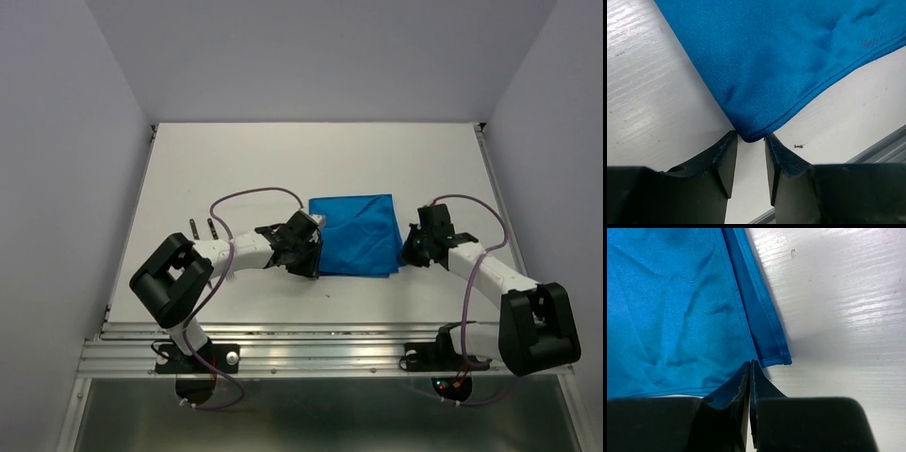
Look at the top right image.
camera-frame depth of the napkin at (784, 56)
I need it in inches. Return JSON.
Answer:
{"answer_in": 5.4}
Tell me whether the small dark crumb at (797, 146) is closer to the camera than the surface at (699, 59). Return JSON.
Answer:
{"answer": false}
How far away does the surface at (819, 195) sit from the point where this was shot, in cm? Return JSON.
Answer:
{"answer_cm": 3.1}
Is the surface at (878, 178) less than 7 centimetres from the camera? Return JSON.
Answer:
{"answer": true}
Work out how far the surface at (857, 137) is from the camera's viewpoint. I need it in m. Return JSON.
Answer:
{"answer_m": 0.218}
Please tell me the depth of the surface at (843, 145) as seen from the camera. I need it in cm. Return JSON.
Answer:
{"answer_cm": 21.4}
